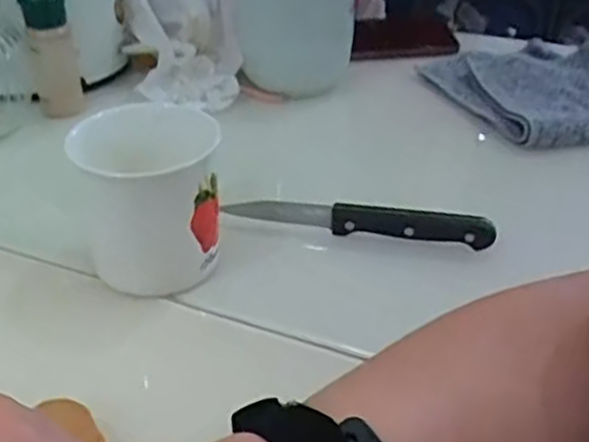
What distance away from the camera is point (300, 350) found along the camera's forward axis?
385 millimetres

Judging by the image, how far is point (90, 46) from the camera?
67.9 cm

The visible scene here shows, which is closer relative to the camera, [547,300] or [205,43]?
[547,300]

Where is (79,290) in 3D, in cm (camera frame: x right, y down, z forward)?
(-13.0, 4.2, 42.9)

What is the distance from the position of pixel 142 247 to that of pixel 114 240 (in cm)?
3.0

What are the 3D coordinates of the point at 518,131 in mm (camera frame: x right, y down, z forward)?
(171, -68, 558)

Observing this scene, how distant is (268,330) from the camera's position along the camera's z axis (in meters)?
0.39

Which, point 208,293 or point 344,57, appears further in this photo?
point 344,57

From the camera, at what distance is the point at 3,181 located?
64.3cm

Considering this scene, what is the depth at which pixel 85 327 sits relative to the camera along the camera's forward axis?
0.44m

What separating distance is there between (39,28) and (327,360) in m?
0.38

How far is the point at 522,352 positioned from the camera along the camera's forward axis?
27.6 cm

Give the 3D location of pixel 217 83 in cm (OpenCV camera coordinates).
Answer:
(-6.8, -12.1, 62.9)

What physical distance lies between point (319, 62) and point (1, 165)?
0.31 metres

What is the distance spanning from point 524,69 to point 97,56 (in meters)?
0.39

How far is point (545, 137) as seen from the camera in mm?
541

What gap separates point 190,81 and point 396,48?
0.656 feet

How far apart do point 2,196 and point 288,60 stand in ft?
1.01

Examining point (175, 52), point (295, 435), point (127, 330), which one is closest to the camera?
point (295, 435)

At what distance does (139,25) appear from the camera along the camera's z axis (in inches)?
26.79

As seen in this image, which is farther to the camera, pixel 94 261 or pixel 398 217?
pixel 94 261

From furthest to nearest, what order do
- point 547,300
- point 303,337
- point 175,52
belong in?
1. point 175,52
2. point 303,337
3. point 547,300

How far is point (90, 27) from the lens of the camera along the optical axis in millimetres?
672
